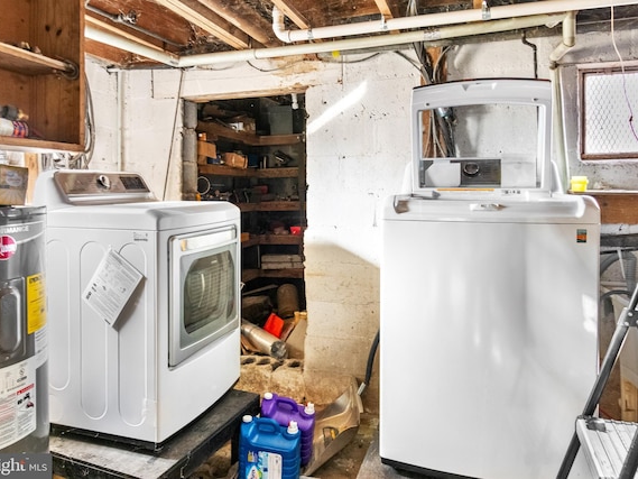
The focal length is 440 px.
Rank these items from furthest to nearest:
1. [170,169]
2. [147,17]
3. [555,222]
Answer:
[170,169]
[147,17]
[555,222]

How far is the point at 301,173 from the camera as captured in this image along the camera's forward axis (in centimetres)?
431

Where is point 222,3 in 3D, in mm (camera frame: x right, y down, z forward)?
(-503, -1232, 2307)

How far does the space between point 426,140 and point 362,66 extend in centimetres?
64

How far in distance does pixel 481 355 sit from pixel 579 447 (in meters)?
0.40

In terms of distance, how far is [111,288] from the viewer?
164cm

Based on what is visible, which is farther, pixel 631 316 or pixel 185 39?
pixel 185 39

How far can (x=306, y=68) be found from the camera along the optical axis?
9.39 ft

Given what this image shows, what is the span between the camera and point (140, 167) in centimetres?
330

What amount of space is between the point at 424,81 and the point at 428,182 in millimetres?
864

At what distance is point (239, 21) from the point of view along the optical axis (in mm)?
2451

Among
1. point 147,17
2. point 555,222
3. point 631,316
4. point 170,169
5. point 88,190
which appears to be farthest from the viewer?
point 170,169

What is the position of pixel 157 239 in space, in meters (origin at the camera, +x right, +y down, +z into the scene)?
(-0.59, 0.00, 1.61)

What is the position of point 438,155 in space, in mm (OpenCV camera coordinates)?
(706, -494, 2547)

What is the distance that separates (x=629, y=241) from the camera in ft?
7.58

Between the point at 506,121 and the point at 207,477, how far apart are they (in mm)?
2543

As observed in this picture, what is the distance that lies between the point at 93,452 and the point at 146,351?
0.45 m

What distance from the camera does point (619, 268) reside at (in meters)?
2.35

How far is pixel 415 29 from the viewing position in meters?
2.50

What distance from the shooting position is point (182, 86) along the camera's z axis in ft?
10.5

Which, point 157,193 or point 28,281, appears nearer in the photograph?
point 28,281

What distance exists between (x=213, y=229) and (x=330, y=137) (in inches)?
48.2

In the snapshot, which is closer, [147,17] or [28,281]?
[28,281]
